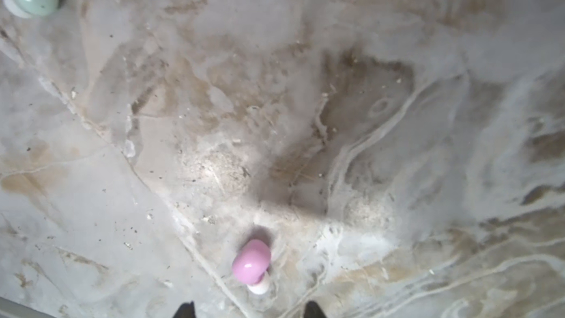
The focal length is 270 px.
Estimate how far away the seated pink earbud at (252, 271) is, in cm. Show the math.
True size ~ 1.9 cm
Opposite edges: (243, 283), (270, 252)
Size in the image = sqrt((270 - 243)**2 + (283 - 252)**2) = 41 px
Distance from the camera = focal length * true size / size in the image = 270 * 1.9 / 41 = 12.5 cm
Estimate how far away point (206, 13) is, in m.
0.108
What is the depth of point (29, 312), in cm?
20.1
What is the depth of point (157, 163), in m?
0.135
